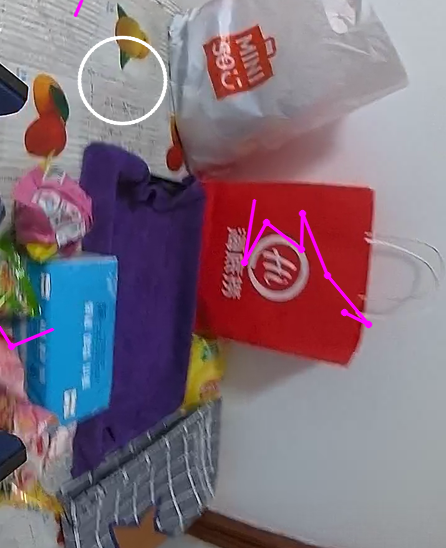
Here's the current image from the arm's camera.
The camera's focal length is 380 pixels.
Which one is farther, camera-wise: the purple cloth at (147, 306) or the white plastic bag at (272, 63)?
the purple cloth
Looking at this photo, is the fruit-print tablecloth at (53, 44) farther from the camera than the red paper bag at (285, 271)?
no
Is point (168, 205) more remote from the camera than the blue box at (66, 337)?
yes
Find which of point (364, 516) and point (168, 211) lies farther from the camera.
point (364, 516)
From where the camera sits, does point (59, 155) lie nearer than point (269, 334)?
yes
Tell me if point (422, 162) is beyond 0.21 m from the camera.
yes
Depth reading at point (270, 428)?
approx. 0.668 m
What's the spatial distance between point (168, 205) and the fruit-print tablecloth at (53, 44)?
approx. 0.254 m
